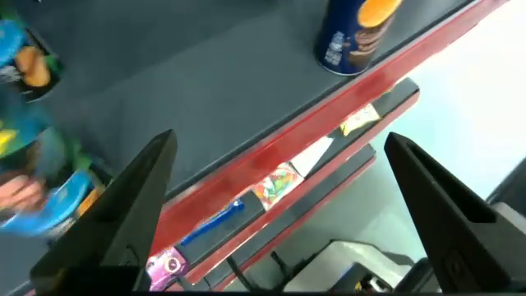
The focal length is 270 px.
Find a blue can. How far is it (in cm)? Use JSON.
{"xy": [357, 33], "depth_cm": 26.4}
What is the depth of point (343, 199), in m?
1.23
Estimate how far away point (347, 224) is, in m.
1.19
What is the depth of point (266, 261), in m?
1.05
